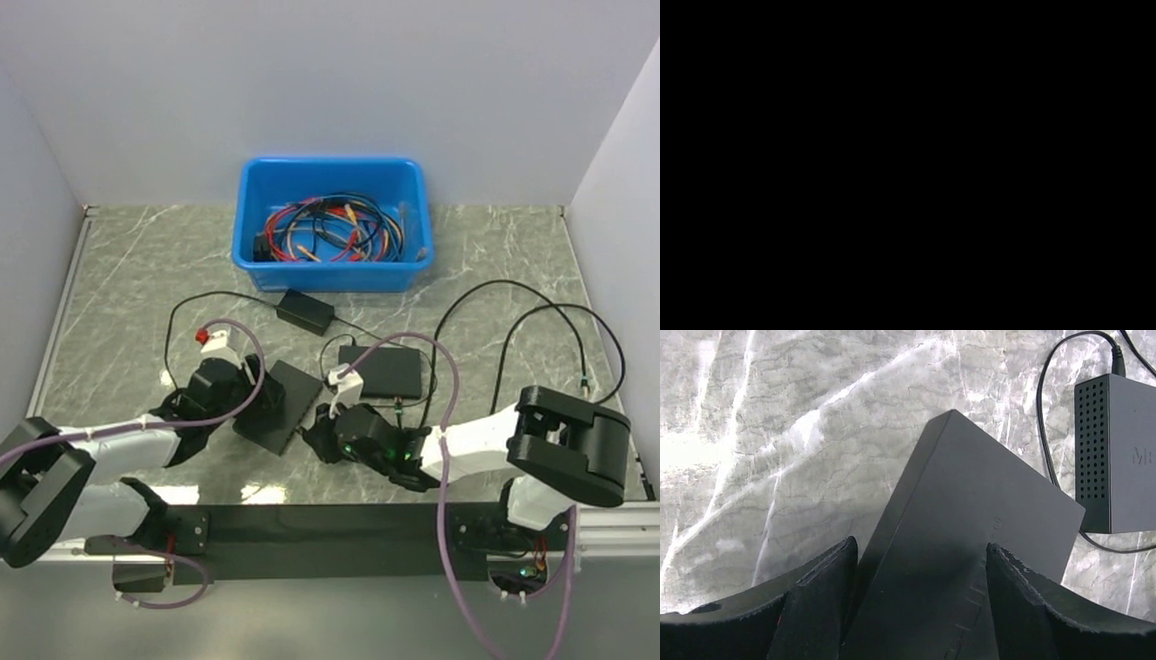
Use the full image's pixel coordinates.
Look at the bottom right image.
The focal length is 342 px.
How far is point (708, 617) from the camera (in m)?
0.066
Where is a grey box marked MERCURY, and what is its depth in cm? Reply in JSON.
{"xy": [1144, 463], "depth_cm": 22.5}
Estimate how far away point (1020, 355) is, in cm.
20.4
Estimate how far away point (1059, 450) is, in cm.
22.1
